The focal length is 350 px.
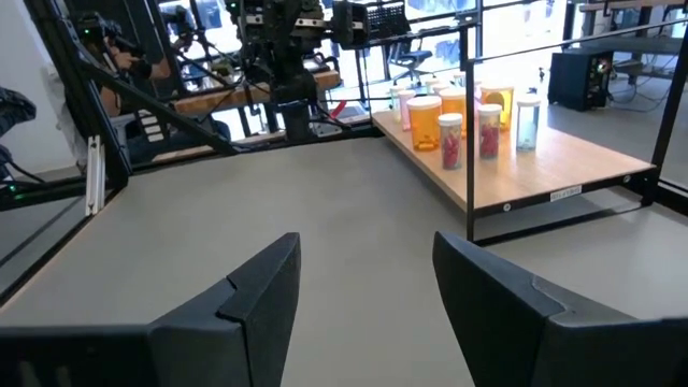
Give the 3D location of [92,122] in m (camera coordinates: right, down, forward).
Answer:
(-0.452, -0.131, 0.636)

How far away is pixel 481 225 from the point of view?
378mm

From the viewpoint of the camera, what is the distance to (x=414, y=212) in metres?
0.43

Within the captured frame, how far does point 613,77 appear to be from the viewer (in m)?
3.38

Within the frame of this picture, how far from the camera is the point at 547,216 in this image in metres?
0.38

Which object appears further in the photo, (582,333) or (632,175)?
(632,175)

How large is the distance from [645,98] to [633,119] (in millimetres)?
600

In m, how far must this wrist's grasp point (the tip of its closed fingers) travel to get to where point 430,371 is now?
0.17

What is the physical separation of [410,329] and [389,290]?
4.8cm

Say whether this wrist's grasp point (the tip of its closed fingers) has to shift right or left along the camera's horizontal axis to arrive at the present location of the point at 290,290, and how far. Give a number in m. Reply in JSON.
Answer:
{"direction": "left", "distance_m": 0.022}

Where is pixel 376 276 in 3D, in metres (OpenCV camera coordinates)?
(0.036, 0.079, 0.330)

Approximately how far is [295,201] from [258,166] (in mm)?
184

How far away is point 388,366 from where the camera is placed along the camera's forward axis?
241 mm

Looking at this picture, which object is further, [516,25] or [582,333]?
[516,25]

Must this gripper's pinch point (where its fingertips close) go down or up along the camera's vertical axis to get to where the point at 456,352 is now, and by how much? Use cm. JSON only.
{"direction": "down", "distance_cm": 9.3}

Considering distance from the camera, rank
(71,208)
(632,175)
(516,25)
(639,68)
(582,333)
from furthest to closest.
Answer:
(516,25), (639,68), (71,208), (632,175), (582,333)

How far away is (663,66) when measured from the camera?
120.80 inches

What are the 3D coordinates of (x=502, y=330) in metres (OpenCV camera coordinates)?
(0.035, 0.029, 0.073)

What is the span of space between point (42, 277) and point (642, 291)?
2.055 ft

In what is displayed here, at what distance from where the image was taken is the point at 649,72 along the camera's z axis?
10.100ft

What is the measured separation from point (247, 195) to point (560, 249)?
41.7 cm

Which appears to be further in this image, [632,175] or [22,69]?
[22,69]

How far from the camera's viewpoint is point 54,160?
11.392 feet

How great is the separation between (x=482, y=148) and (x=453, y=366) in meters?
0.27

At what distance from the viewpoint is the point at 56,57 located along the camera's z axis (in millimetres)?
585

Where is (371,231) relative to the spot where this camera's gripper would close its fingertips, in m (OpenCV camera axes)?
(0.027, 0.026, 0.294)

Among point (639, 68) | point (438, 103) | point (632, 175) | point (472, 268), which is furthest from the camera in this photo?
point (639, 68)
